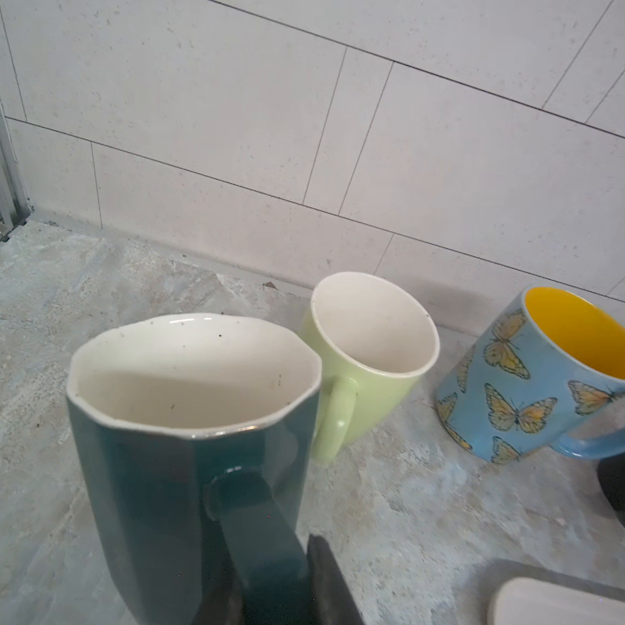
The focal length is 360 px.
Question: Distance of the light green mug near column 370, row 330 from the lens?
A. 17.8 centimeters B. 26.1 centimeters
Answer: B. 26.1 centimeters

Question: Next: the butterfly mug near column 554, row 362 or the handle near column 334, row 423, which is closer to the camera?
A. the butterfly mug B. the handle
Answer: B. the handle

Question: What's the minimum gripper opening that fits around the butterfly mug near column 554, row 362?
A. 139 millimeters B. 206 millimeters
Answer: A. 139 millimeters

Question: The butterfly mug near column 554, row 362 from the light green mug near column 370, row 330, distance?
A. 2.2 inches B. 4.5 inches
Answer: B. 4.5 inches

